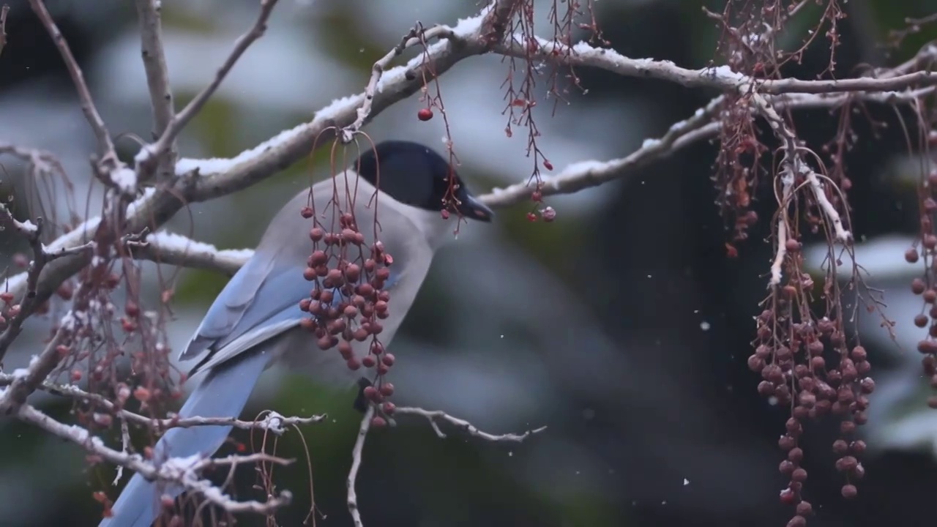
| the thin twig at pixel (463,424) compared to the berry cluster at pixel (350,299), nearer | the berry cluster |
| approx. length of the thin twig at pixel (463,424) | 6.2 cm |
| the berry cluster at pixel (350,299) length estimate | 7.7 cm |
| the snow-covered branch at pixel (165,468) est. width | 0.7 cm |
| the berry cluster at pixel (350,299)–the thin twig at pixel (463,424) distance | 12.6 cm |
